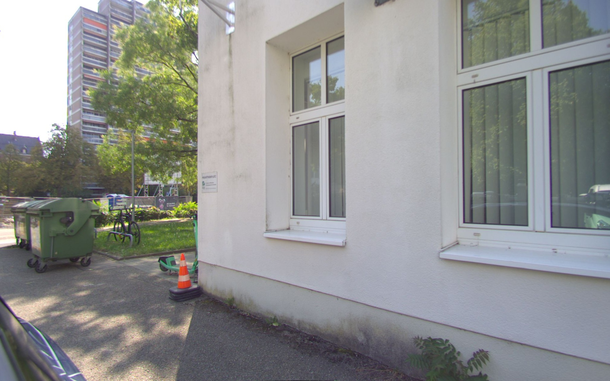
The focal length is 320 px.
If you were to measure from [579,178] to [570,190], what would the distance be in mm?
142

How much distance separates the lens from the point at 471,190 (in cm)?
260

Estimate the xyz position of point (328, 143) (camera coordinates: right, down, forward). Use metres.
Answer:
(0.38, -0.60, 4.30)

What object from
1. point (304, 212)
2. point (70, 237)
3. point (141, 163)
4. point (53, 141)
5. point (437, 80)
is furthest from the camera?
point (53, 141)

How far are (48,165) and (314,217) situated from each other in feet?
184

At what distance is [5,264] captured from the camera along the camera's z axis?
7032 millimetres

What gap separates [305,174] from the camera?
4.32 m

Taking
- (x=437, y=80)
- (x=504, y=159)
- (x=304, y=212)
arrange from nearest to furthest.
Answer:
(x=437, y=80), (x=504, y=159), (x=304, y=212)

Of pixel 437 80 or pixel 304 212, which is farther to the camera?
pixel 304 212

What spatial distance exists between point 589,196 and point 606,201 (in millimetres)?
105

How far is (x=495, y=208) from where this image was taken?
9.63ft

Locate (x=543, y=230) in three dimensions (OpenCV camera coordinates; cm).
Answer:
(178, 29, 233)

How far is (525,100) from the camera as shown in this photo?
2828 mm

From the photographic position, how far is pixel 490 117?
2.88 m

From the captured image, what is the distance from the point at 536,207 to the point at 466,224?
72cm

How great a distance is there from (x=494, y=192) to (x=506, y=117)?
675 mm

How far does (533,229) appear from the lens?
2.37 m

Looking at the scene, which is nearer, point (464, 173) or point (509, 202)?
point (464, 173)

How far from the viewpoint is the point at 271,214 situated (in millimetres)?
3776

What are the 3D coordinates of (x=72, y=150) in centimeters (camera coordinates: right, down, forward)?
(-3343, -554, 4651)

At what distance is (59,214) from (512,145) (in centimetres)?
765

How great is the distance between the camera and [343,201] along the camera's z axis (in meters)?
3.91
